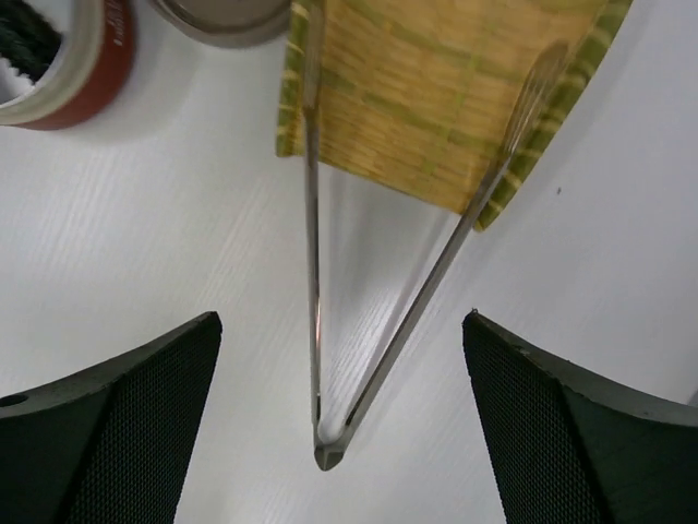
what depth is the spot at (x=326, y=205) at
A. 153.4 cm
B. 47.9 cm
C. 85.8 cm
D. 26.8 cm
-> D
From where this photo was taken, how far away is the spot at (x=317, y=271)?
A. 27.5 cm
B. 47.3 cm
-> A
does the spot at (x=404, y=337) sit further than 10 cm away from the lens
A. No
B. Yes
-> B
